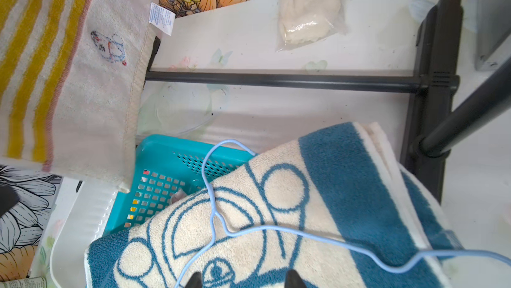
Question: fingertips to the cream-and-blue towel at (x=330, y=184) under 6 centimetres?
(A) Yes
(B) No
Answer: (B)

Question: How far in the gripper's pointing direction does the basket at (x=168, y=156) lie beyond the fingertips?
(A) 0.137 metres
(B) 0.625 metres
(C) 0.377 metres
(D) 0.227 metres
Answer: (D)

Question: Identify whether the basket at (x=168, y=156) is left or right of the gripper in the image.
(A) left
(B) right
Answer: (A)

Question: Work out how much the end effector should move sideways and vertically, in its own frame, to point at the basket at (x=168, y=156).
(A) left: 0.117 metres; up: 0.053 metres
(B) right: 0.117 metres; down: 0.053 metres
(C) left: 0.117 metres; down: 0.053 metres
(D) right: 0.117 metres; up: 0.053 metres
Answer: (C)

